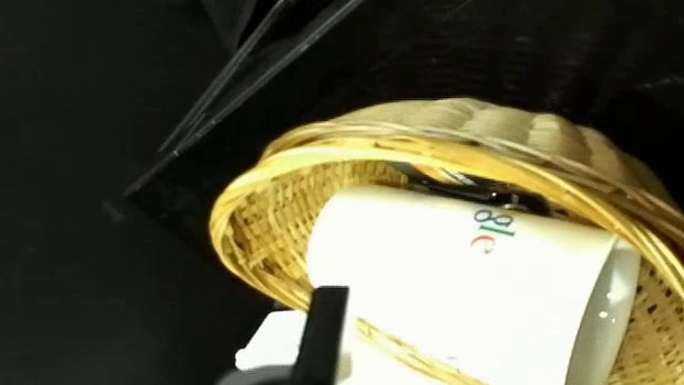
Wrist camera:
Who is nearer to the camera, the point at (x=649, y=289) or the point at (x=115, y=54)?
the point at (x=649, y=289)
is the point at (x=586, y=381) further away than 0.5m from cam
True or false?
false
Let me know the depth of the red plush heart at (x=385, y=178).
not found
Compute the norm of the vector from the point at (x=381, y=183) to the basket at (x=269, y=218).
0.057m
